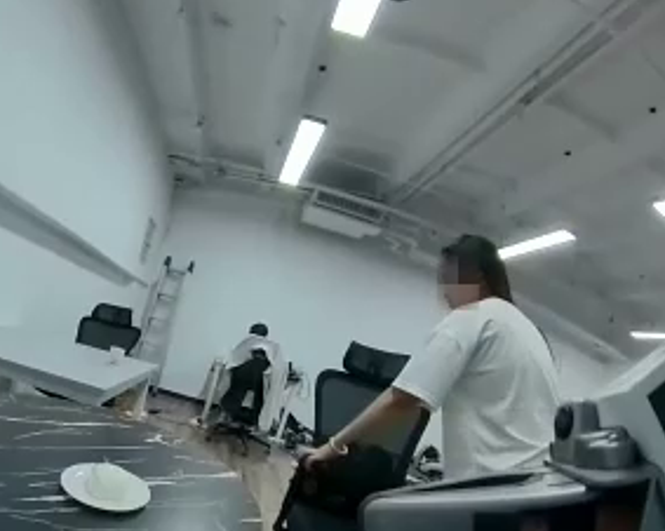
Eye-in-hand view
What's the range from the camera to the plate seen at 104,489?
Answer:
About 15.1 in
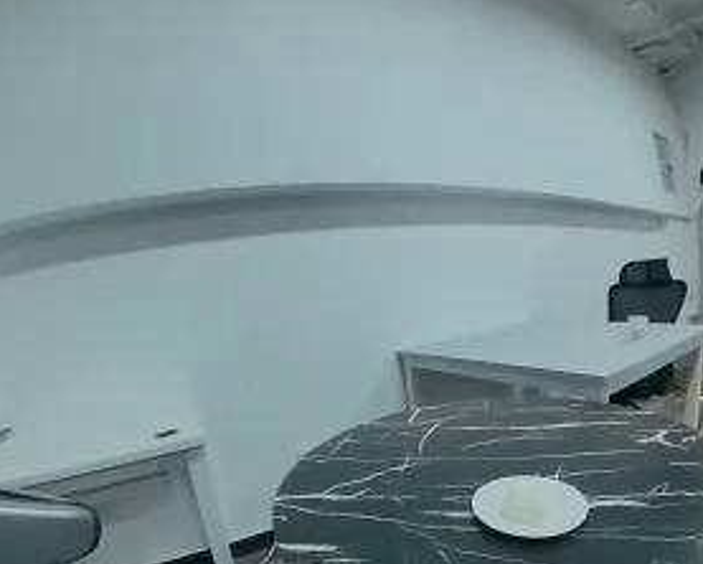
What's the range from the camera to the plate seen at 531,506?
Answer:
About 17.1 in
